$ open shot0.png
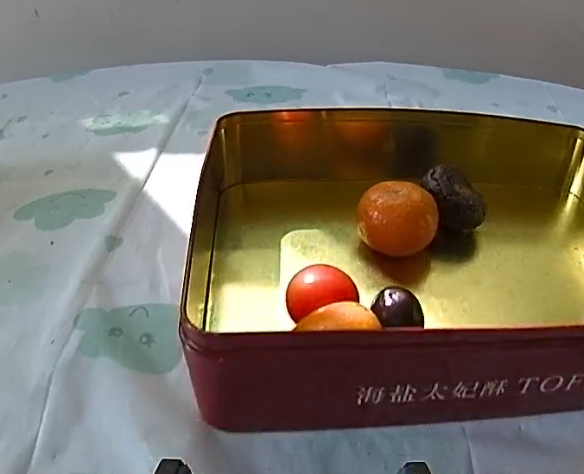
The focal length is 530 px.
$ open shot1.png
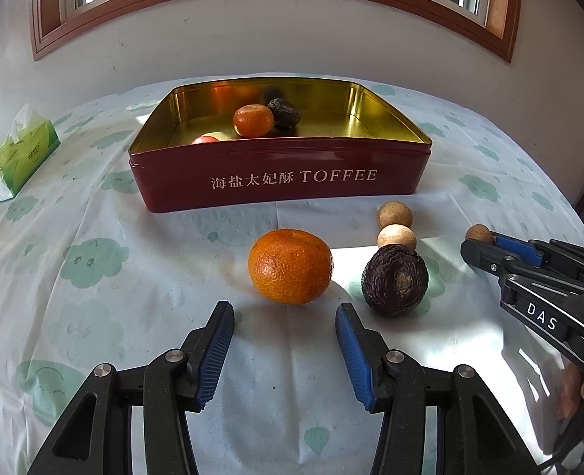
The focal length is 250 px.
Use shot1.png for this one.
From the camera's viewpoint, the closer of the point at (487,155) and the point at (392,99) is the point at (487,155).
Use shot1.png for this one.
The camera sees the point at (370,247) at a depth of 0.163 m.
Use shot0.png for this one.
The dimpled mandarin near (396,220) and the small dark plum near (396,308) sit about 0.060 m from each other.
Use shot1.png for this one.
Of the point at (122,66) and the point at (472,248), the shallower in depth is the point at (472,248).
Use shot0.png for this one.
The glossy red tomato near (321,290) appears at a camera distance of 0.213 m.
